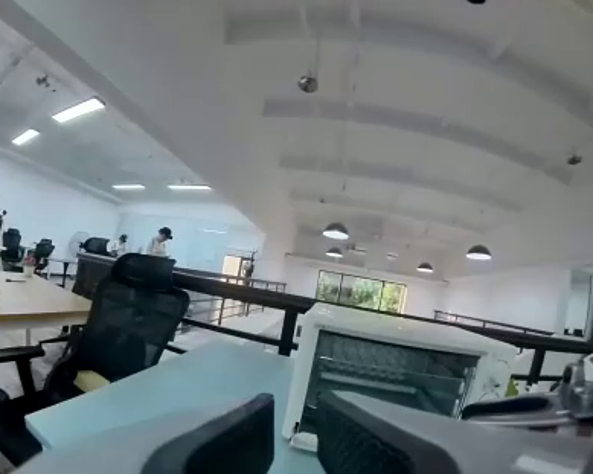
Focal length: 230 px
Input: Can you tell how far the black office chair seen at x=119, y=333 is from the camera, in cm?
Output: 80
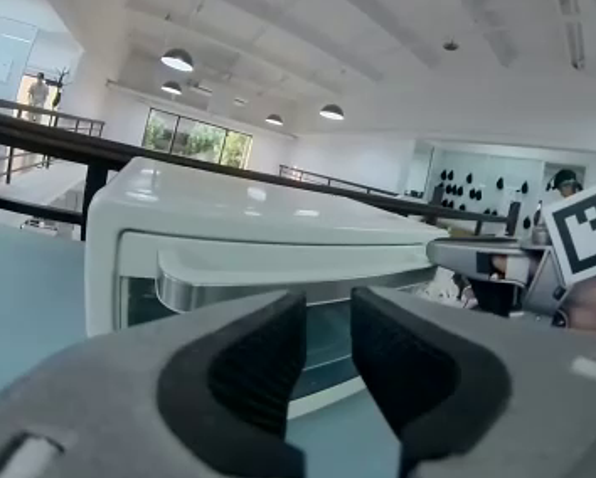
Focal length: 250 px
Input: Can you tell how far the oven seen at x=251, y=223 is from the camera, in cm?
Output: 19
